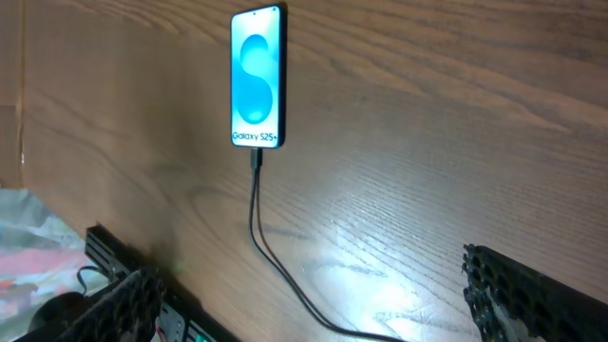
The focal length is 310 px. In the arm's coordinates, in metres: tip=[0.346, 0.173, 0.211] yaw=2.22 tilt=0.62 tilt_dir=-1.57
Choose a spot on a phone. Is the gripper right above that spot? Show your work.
Phone: at (256, 80)
Where the gripper would land: (420, 194)
Offset right in the image ≈ -0.181 m
Offset up in the image ≈ 0.119 m
Image right, in the arm's axes = (cos(yaw), sin(yaw)) = (cos(2.22), sin(2.22)) = (-0.605, 0.797)
Image up, in the arm's axes = (-sin(yaw), cos(yaw)) = (-0.797, -0.605)
Move = offset right · image right + offset up · image up = -0.181 · (-0.605, 0.797) + 0.119 · (-0.797, -0.605) = (0.015, -0.216) m
New position = tip + move = (0.346, 0.173) + (0.015, -0.216) = (0.361, -0.043) m
Distance to move = √(0.015² + (-0.216)²) = 0.217 m
Lined up (within 0.02 m)? 0.217 ≥ 0.02, so no
